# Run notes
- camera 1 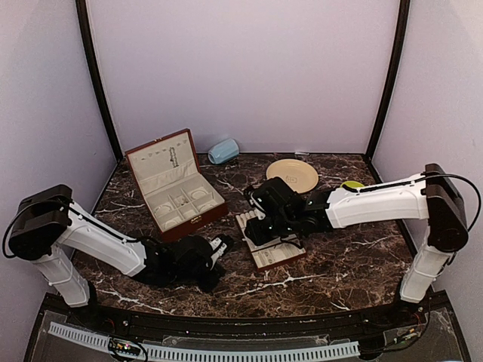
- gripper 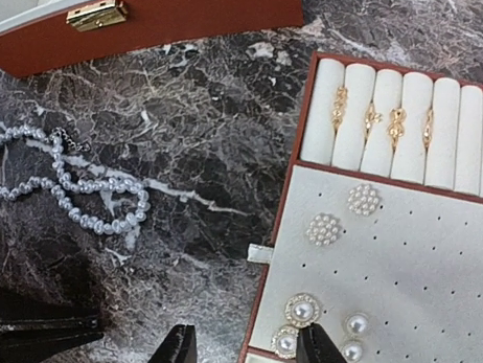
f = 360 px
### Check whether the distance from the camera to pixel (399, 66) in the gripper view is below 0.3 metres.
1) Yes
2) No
1) Yes

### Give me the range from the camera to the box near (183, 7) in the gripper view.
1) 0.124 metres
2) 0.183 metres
2) 0.183 metres

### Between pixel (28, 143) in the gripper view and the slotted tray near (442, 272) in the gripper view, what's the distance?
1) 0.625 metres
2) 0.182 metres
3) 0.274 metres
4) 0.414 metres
3) 0.274 metres

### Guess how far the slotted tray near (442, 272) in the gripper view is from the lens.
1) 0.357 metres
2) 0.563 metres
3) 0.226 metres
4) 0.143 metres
4) 0.143 metres

